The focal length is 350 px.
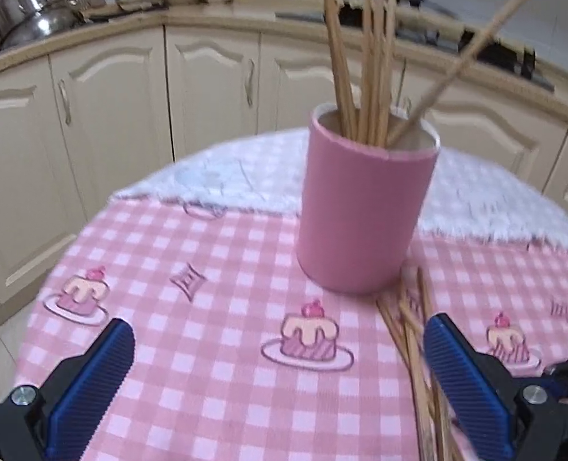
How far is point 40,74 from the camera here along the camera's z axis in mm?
726

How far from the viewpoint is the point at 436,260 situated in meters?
0.272

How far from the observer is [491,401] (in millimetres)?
68

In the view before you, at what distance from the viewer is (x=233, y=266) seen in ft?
0.839

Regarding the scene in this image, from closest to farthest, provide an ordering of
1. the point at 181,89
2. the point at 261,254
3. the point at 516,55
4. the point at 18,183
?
the point at 261,254 < the point at 516,55 < the point at 18,183 < the point at 181,89

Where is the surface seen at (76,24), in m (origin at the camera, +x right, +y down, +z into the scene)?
(-0.659, -0.651, 0.838)

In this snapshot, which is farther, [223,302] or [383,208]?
[223,302]

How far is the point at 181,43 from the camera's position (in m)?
1.014

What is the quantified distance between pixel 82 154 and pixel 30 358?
3.230 ft

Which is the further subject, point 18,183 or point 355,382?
point 18,183

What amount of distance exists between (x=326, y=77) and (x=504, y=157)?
1.573 feet

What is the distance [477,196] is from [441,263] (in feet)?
0.419

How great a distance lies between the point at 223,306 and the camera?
0.226 m

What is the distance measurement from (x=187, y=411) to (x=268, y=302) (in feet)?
0.300

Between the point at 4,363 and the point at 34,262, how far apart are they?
353mm

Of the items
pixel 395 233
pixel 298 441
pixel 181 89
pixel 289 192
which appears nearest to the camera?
pixel 298 441

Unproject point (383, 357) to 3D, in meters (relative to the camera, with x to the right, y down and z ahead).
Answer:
(0.062, 0.079, 0.203)

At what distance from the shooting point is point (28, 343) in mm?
181

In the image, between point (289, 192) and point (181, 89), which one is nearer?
point (289, 192)

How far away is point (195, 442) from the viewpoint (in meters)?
0.154

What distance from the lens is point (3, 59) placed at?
0.608 metres

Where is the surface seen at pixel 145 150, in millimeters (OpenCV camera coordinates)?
(-509, -293, 1202)

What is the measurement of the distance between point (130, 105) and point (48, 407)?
1.187 meters
